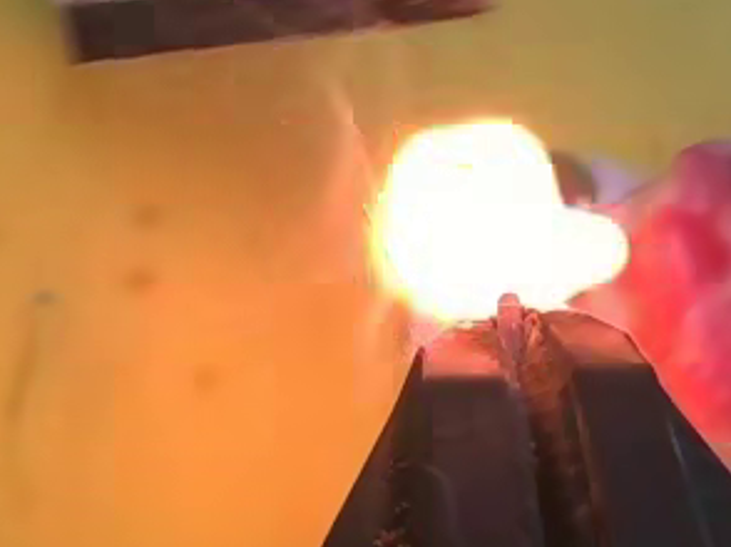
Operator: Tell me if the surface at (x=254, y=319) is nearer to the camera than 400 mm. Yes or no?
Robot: yes
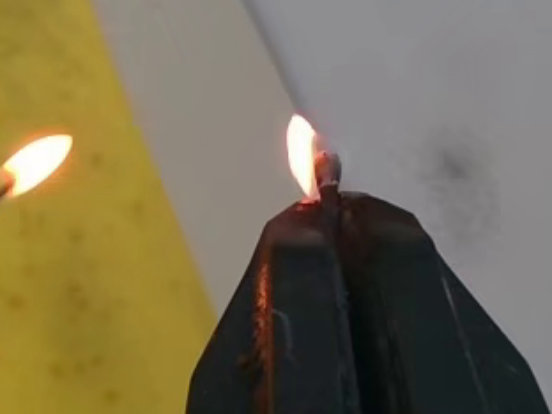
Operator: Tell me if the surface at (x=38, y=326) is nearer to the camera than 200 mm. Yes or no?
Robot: no
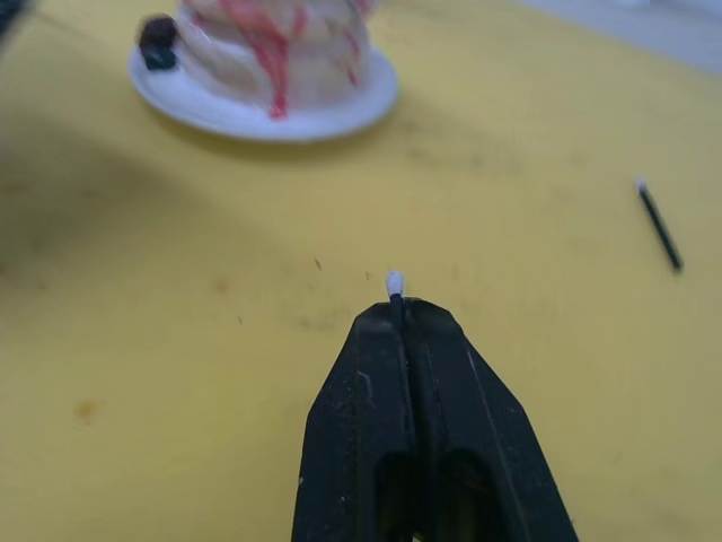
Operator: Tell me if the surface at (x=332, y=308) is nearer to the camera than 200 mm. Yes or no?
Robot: yes
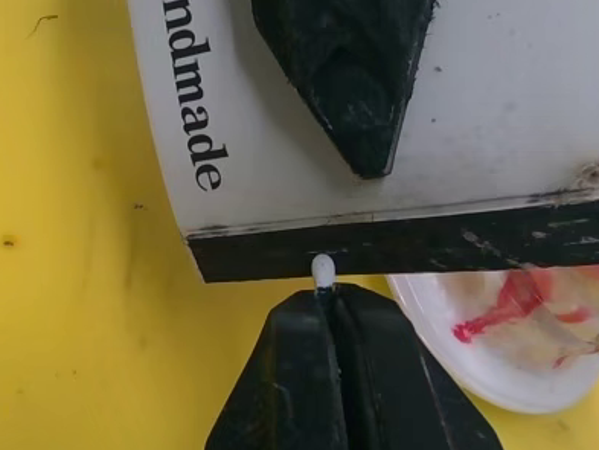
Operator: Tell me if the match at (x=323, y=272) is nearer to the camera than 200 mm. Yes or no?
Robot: yes
